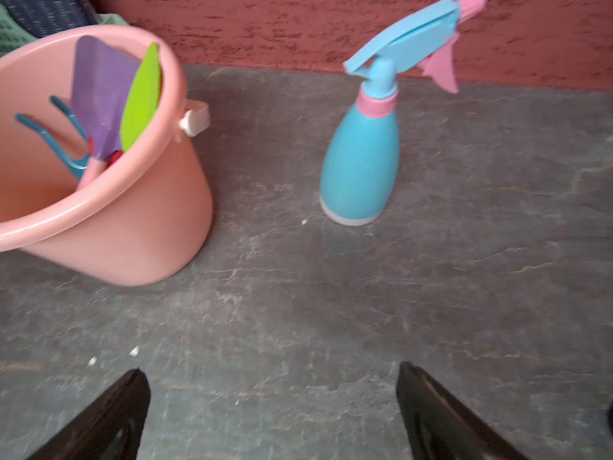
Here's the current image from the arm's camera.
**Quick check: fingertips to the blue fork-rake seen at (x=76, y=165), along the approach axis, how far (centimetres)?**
About 22.8 cm along the axis.

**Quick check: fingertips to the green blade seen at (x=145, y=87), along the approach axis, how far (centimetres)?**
About 18.8 cm along the axis.

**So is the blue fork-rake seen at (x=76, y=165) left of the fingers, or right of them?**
For the blue fork-rake seen at (x=76, y=165), it's left.

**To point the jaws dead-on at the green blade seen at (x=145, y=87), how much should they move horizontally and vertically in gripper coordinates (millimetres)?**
Shift 106 mm left and 88 mm up.

